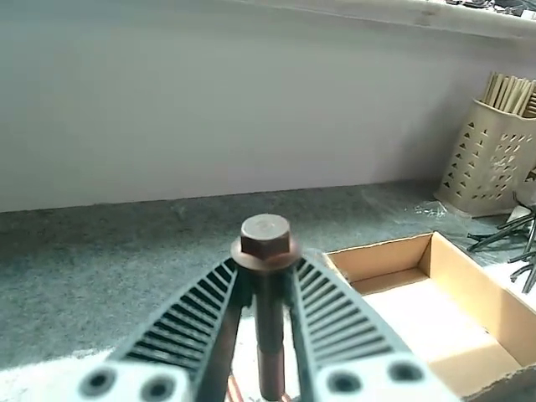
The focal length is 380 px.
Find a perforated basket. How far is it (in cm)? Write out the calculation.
Location: (494, 154)
Edges: (455, 148), (526, 176)
Apparent span = √((526 - 455)² + (176 - 148)²) = 76 px
Real span ≈ 10.0 cm
Distance from the camera = focal length · real span / apparent span = 380 · 10.0 / 76 = 50.0 cm
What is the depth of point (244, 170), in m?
0.502
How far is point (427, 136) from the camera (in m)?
0.595
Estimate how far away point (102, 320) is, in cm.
31.1
